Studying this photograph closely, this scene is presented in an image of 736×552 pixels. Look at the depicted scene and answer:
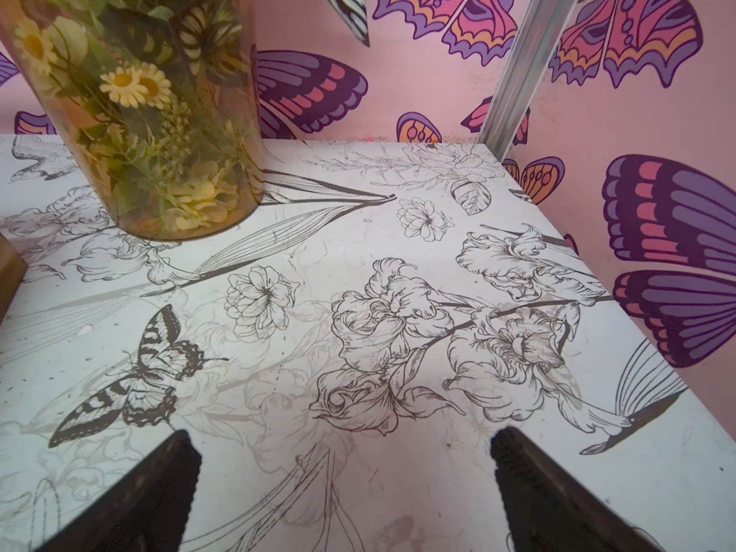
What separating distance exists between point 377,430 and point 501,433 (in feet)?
0.332

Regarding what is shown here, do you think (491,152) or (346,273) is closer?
(346,273)

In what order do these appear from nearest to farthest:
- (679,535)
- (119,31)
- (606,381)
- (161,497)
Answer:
(161,497)
(119,31)
(679,535)
(606,381)

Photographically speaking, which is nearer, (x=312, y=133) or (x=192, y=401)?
(x=192, y=401)

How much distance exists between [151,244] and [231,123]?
118 millimetres

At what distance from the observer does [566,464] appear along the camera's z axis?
0.190 metres

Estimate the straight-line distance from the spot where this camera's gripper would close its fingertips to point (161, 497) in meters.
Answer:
0.050

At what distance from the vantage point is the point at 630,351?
251 millimetres

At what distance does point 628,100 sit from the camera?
12.37 inches

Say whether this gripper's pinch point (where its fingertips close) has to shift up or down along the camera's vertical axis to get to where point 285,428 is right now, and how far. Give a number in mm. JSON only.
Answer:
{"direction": "down", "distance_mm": 33}

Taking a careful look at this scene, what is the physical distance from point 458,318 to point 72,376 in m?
0.260

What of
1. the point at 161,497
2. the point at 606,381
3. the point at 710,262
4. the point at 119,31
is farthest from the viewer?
the point at 710,262

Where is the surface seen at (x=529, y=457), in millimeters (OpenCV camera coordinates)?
(41, 43, 84)

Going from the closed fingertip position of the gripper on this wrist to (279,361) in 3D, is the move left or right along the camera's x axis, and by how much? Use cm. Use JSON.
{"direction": "left", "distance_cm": 5.2}

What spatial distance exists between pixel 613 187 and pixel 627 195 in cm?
1.7

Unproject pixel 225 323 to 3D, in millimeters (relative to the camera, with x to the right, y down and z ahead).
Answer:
(-102, 31, 213)

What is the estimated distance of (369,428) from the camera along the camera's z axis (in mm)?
184

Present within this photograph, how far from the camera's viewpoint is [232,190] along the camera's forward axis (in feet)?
0.838

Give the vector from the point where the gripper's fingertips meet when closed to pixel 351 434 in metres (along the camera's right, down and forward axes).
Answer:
(-0.003, 0.036, 0.085)

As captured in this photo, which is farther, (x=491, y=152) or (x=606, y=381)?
(x=491, y=152)

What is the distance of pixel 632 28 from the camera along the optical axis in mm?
308

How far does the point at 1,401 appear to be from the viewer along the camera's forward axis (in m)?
0.159

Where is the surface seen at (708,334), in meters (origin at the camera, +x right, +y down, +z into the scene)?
(0.263, 0.042, 0.265)

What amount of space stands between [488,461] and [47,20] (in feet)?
1.073

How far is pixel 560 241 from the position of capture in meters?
0.332

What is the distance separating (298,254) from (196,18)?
0.160 m

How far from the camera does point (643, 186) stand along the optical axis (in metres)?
0.305
